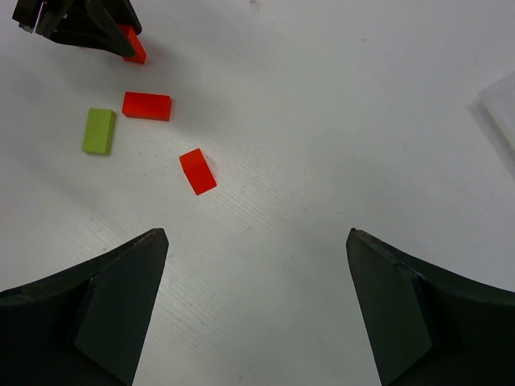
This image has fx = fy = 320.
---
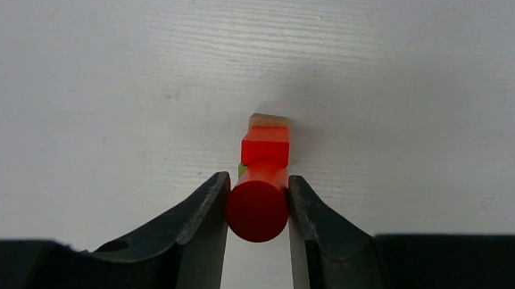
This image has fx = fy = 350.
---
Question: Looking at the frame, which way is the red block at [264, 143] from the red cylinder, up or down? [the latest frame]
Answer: Up.

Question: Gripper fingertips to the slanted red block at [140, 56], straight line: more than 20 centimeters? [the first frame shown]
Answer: Yes.

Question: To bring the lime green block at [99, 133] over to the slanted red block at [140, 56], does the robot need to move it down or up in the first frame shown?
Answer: Up.

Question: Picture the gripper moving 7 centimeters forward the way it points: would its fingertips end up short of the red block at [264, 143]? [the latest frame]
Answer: No.

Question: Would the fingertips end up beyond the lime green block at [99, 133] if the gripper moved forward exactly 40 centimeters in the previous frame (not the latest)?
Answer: Yes.

